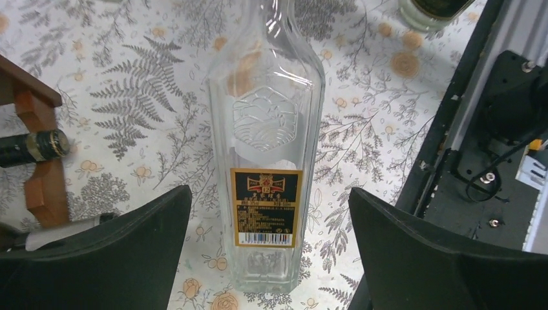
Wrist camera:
Guess how far point (124, 146) is from the lens. No need to be exact.

Approx. 31 centimetres

How far into the scene is point (340, 172), counting from the camera? No need to be exact.

Approx. 33 centimetres

Does point (462, 132) lie beyond 20 centimetres of the camera?

Yes

distance from camera to point (98, 70)? No need to be exact.

Approx. 33 centimetres

the depth at point (157, 77)? No need to be exact.

Approx. 33 centimetres

which of point (395, 285) and point (200, 68) does the camera see from farther away

Point (200, 68)

Now find how far point (395, 285) is from point (124, 146). No need to be exact.

Approx. 31 centimetres

Could you work out the distance between point (200, 68) and point (157, 77)? No need to be exact.

Approx. 5 centimetres

